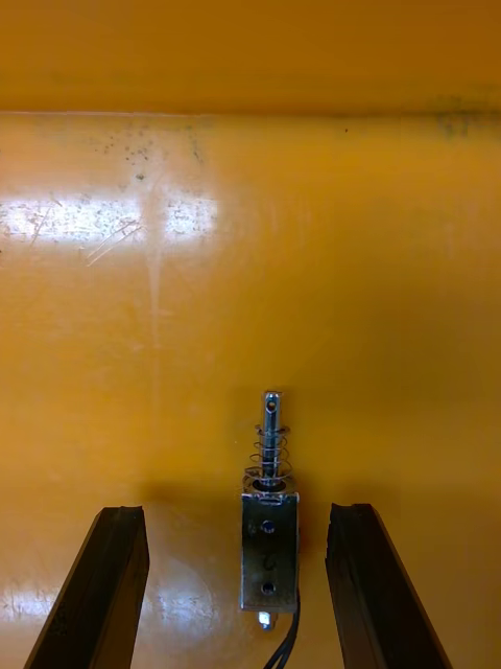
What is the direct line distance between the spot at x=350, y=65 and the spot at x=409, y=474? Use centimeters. 10.1 centimeters
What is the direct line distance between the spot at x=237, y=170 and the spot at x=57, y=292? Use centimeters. 5.6 centimeters
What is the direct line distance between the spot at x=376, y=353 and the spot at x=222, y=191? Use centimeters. 5.7 centimeters
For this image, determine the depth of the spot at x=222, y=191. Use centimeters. 10.4 centimeters
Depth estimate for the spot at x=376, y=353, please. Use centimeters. 10.7 centimeters
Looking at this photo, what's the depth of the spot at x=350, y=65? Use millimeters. 84 millimeters
